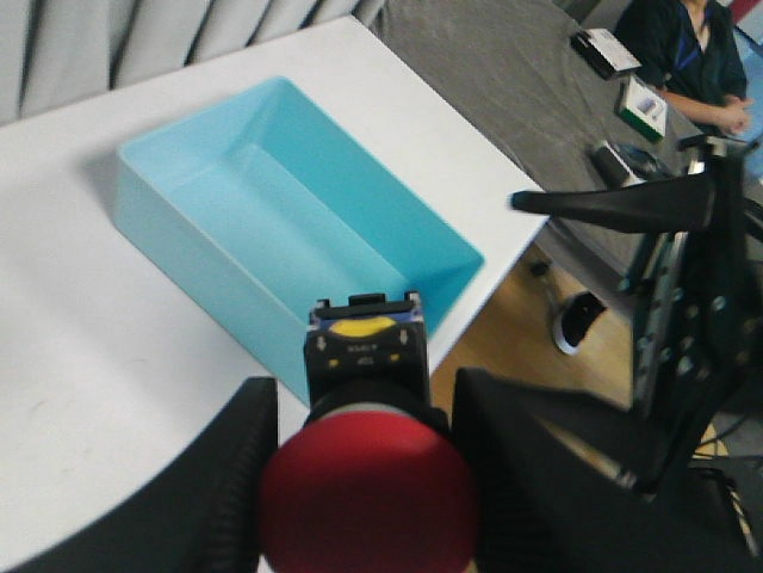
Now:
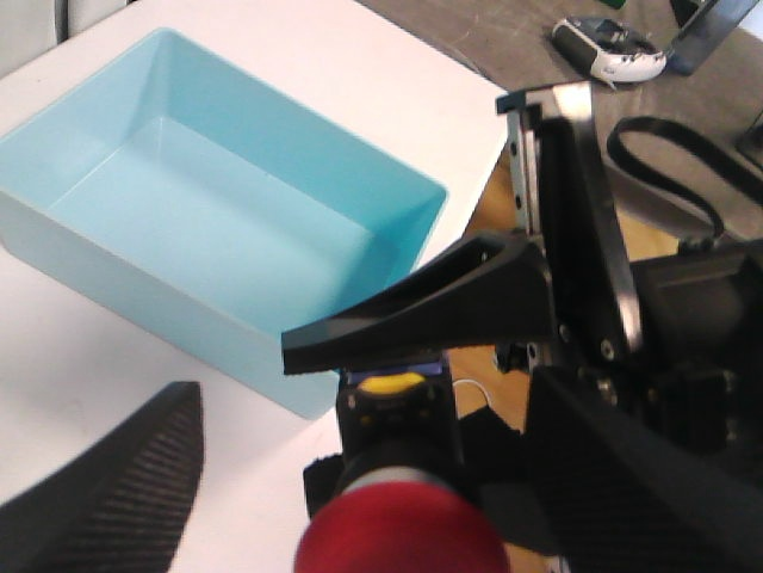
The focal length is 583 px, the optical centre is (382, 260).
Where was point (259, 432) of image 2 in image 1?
[283, 425]
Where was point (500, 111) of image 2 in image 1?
moved
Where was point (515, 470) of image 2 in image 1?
moved
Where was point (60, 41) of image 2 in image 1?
[184, 65]
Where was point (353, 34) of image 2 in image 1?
[423, 113]
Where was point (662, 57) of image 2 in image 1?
hidden
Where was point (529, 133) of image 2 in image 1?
moved
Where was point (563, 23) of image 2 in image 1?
[604, 144]
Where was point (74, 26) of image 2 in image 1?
[198, 57]
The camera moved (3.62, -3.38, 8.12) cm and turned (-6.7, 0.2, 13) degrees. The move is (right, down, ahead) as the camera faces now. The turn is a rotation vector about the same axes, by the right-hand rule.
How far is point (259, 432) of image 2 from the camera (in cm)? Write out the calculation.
Same point in image 1: (283, 425)
Lens distortion: small
Without the rotation = (283, 425) rotated by (6.7, -0.2, -13) degrees = (315, 372)
Shift in y = 372 - 432 = -60 px
Pixels from centre = 372 - 260 = 112 px
Depth = (focal length * move down - pixels from centre * move ahead) / shift = (583 * (-3.38) - 112 * 8.12) / (-60) = (-1970.54 - 909.44) / (-60) = -2879.98 / (-60) = 48.0 cm
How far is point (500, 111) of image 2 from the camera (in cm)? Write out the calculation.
Same point in image 1: it moved, so can't triangulate
Estimated depth: about 17.8 cm
